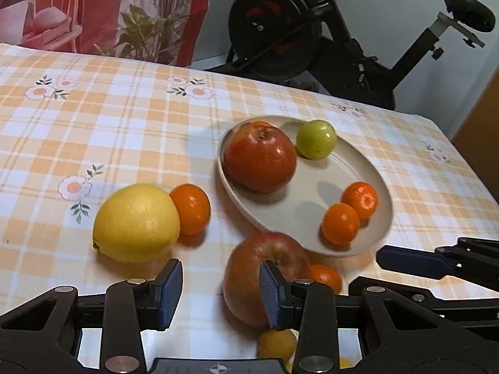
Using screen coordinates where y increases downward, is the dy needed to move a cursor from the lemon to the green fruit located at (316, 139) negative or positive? negative
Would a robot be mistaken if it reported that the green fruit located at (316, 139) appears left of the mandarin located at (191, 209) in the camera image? yes
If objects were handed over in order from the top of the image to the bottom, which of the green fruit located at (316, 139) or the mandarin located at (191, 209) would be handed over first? the green fruit
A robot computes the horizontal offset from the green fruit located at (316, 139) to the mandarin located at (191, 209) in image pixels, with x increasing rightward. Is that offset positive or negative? negative
